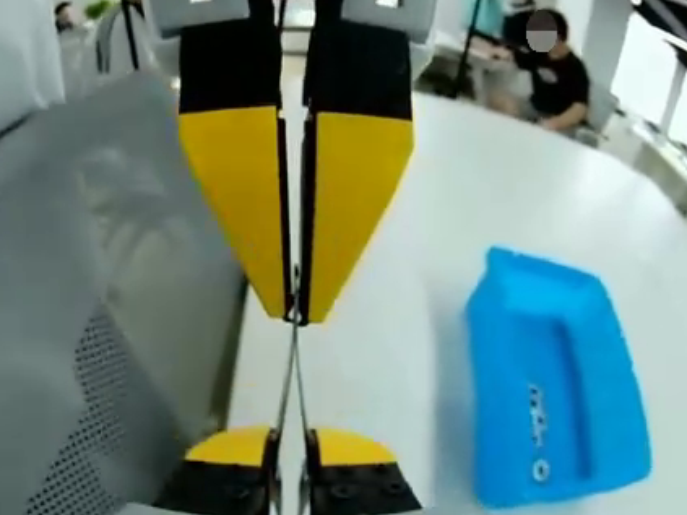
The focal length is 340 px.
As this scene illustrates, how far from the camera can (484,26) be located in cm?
143.4

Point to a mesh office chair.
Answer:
[7,332]

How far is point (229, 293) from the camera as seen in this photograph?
241 mm

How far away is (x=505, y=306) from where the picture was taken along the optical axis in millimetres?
195

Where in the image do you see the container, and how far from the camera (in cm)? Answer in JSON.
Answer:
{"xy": [561, 382], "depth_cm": 21.8}

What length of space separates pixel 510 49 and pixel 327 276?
2.305 metres

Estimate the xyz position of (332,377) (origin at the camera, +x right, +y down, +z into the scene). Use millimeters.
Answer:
(-5, 73, 201)

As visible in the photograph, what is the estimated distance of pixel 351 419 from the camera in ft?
0.602

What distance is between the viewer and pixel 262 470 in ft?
0.239

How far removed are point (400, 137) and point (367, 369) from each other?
0.167m

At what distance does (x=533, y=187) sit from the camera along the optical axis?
17.67 inches

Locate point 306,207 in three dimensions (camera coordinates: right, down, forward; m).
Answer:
(-0.008, -0.011, 0.073)

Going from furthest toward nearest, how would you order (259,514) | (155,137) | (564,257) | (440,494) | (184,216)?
1. (564,257)
2. (184,216)
3. (155,137)
4. (440,494)
5. (259,514)

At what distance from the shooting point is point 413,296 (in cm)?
25.9

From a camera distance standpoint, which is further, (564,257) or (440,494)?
(564,257)

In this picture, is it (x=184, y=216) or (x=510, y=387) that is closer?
(x=510, y=387)

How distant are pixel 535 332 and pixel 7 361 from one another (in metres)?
0.353

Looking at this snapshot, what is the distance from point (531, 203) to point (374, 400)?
0.355 metres

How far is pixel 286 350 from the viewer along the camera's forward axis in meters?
0.209
